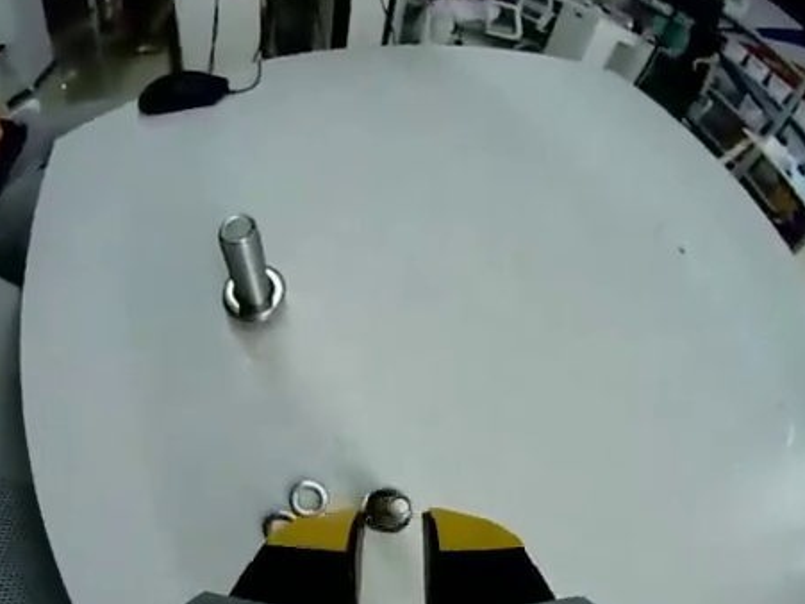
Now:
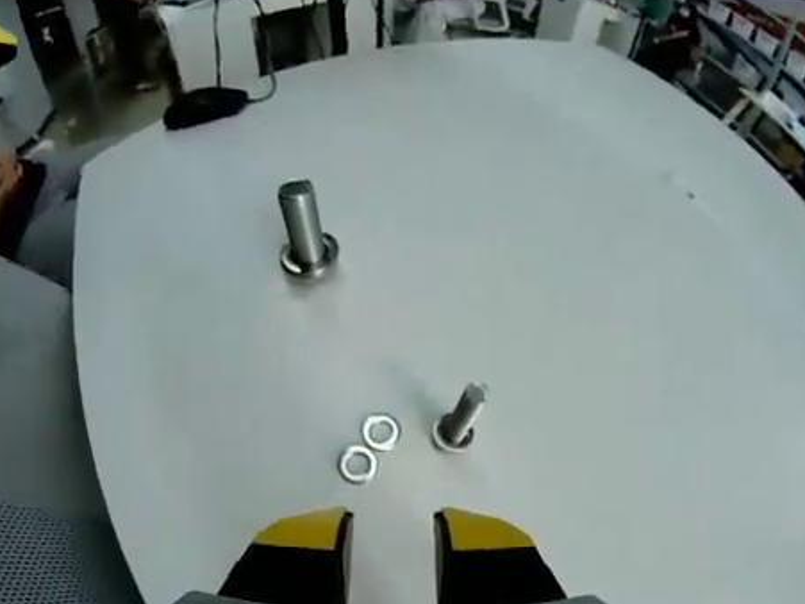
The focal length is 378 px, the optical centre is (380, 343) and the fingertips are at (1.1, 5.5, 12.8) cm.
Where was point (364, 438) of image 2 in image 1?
[293, 504]
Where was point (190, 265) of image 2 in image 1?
[136, 282]
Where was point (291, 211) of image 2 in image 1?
[233, 255]
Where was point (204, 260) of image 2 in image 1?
[150, 278]
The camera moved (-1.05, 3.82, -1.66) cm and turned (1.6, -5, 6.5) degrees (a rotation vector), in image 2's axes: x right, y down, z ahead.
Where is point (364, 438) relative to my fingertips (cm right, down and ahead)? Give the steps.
In image 1: (293, 504)
Lens distortion: too large to triangulate
Depth ≈ 18.3 cm
Right of the camera = (x - centre x) * depth / focal length = (364 - 380) * 18.3 / 378 = -0.8 cm
Down from the camera = (y - centre y) * depth / focal length = (438 - 343) * 18.3 / 378 = 4.6 cm
Offset = (right, down, depth) - fingertips = (-0.8, 4.6, 18.3) - (1.1, 5.5, 12.8) = (-1.9, -0.9, 5.5) cm
Between the fingers? no
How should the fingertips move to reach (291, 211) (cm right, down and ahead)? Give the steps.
In image 1: (233, 255)
Lens distortion: small
With the camera's turn undone = (233, 255) rotated by (-1.6, 5, -6.5) degrees = (262, 283)
Disparity in y = 283 - 211 = 72 px
Pixels from centre = 283 - 343 = -60 px
Depth = (focal length * move down - pixels from centre * move ahead) / disparity = (378 * 3.82 - (-60) * (-1.66)) / 72 = (1443.96 - 99.6) / 72 = 1344.36 / 72 = 18.7 cm
Right of the camera ≈ -4.7 cm
Down from the camera ≈ -6.9 cm
Offset = (right, down, depth) - fingertips = (-4.7, -6.9, 18.7) - (1.1, 5.5, 12.8) = (-5.8, -12.4, 5.9) cm
Between the fingers? no
